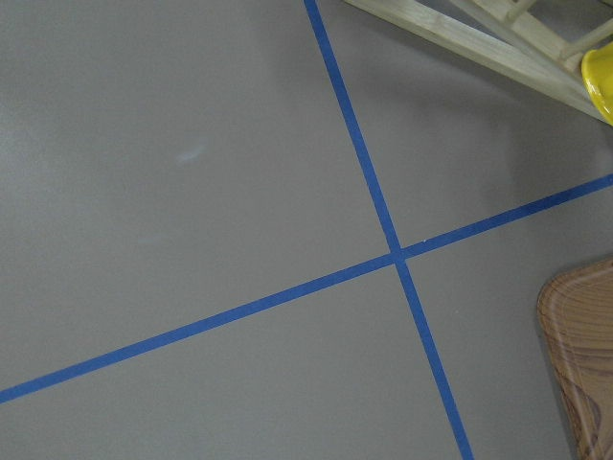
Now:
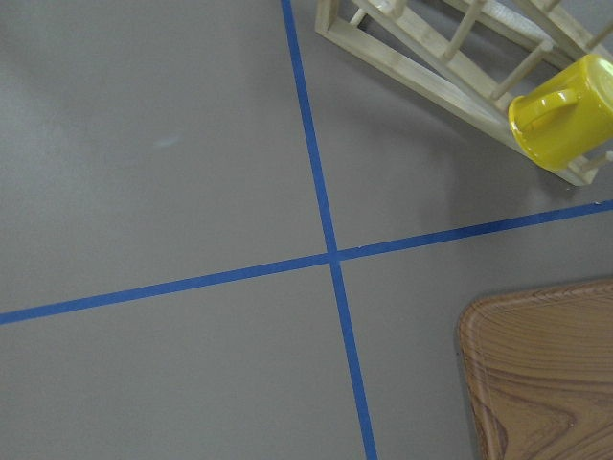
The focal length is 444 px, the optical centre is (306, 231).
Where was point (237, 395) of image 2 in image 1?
[319, 417]
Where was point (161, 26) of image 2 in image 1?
[155, 14]
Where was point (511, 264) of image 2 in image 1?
[584, 234]
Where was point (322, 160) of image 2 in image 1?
[369, 150]
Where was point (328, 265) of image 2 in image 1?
[393, 266]
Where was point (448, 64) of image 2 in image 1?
[512, 26]
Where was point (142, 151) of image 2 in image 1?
[164, 170]
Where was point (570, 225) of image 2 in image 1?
out of view
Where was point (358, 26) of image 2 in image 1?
out of view
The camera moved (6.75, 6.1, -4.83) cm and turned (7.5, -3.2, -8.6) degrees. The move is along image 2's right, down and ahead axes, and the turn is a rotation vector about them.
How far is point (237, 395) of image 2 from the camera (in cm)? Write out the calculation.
Match in image 1: (319, 417)
Lens distortion: small
With the camera's turn undone = (319, 417) rotated by (-7.5, 3.2, 8.6) degrees = (311, 492)
Shift in y = 492 - 395 = 97 px
Pixels from centre = 492 - 231 = 261 px
Depth = (focal length · move down - pixels from centre · move ahead) / shift = (444 · 6.1 - 261 · (-4.83)) / 97 = (2708.4 - (-1260.63)) / 97 = 3969.03 / 97 = 40.9 cm
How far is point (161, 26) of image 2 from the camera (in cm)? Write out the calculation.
Match in image 1: (155, 14)
Lens distortion: small
With the camera's turn undone = (155, 14) rotated by (-7.5, 3.2, 8.6) degrees = (217, 68)
Shift in x = 217 - 161 = 56 px
Pixels from centre = 217 - 306 = -89 px
Depth = (focal length · move right - pixels from centre · move ahead) / shift = (444 · 6.75 - (-89) · (-4.83)) / 56 = (2997 - 429.87) / 56 = 2567.13 / 56 = 45.8 cm
